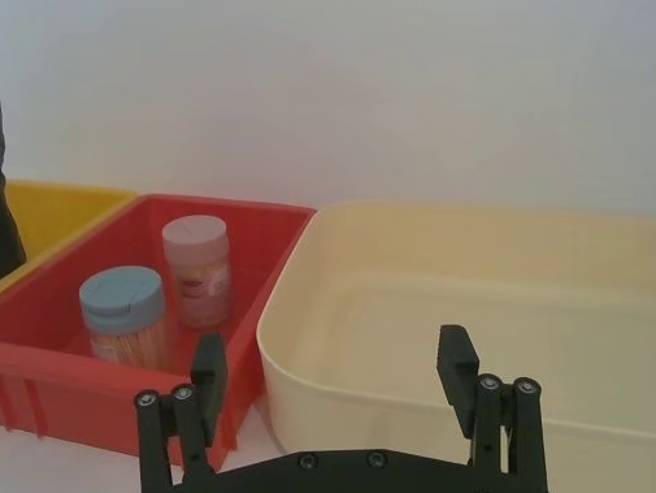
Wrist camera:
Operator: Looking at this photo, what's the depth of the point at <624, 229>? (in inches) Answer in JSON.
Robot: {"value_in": 17.5}
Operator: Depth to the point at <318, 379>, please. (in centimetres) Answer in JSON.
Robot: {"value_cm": 37.2}
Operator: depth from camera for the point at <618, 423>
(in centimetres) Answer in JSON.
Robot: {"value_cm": 34.2}
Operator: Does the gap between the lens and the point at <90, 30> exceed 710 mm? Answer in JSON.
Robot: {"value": false}
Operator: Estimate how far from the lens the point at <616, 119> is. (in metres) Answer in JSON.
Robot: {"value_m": 0.454}
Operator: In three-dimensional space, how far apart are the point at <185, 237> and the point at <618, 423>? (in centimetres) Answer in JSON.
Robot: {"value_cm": 32.3}
